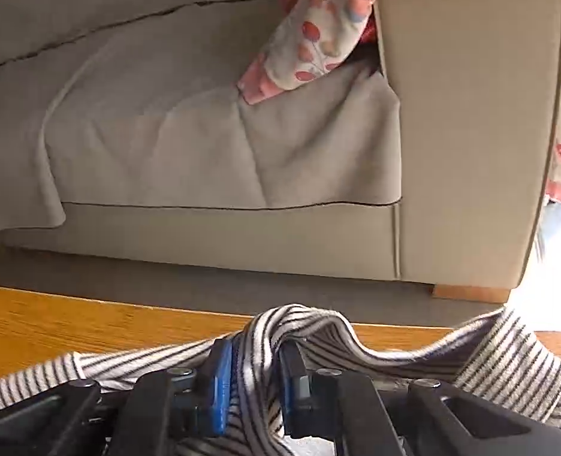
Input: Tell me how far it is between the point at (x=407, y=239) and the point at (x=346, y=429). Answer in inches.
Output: 25.4
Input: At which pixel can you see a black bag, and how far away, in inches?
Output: Black bag not found.
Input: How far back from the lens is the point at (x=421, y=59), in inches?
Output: 19.4
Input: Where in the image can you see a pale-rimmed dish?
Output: Pale-rimmed dish not found.
